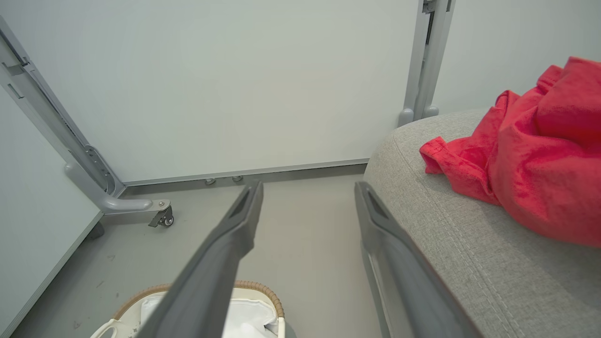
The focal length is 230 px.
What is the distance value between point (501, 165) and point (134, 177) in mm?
936

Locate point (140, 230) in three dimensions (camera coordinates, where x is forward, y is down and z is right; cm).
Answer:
(71.4, 19.6, -50.4)

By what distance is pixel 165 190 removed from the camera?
859 mm

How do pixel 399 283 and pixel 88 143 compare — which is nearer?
pixel 399 283

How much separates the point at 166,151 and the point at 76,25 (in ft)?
1.195

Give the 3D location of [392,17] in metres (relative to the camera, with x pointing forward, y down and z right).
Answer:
(0.505, -0.337, 0.208)

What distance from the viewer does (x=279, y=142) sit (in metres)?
0.696

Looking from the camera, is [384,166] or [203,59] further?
[203,59]

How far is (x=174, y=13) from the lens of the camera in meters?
0.488

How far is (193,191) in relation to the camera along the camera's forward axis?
2.736 feet

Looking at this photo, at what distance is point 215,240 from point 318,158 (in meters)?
0.666

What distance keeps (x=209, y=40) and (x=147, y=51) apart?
15.6cm

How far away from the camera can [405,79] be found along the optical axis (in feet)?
1.929

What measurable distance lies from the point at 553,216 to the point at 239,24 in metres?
0.592

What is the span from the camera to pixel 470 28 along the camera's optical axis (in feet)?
1.687

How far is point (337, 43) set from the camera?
536 millimetres

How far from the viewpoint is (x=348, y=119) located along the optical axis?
65.4 cm

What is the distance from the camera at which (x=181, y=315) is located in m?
0.055

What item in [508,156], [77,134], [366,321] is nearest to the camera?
[508,156]

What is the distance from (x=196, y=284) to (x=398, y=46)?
2.080 ft

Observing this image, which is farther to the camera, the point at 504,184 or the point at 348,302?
the point at 348,302

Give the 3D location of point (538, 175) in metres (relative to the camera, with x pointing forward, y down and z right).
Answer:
(0.162, 0.006, 0.175)

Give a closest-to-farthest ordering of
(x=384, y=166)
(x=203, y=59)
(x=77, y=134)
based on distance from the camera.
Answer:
1. (x=384, y=166)
2. (x=203, y=59)
3. (x=77, y=134)
